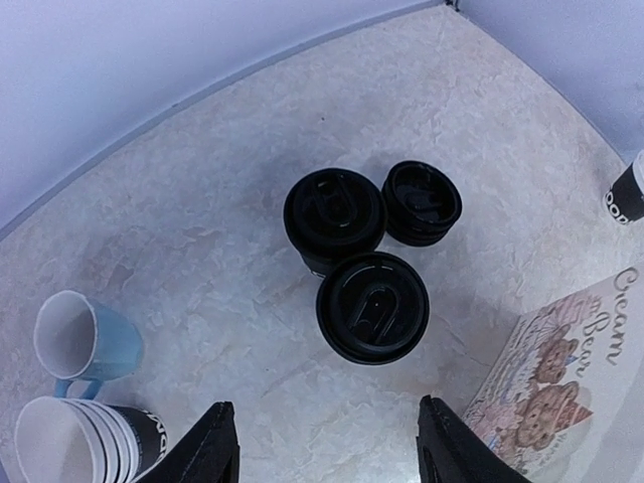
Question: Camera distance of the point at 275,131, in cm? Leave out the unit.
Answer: 47.2

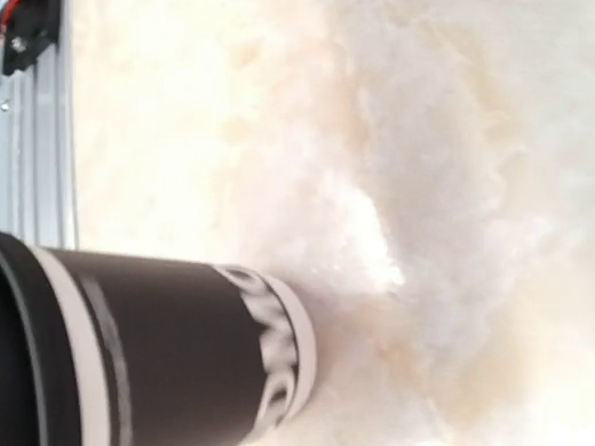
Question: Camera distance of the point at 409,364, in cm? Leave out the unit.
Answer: 18.9

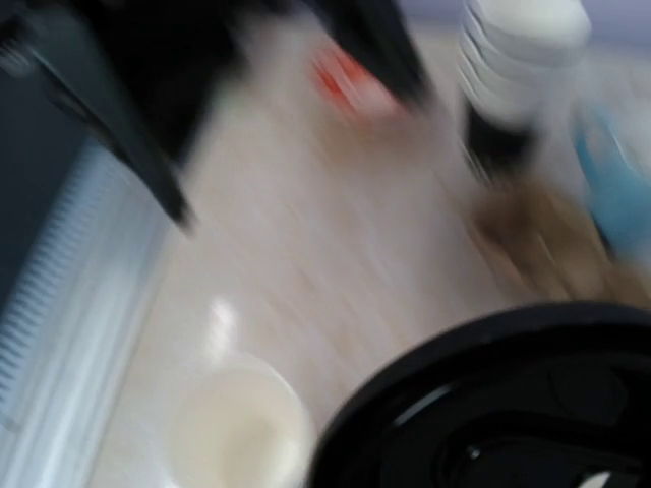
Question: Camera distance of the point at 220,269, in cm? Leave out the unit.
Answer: 47.2

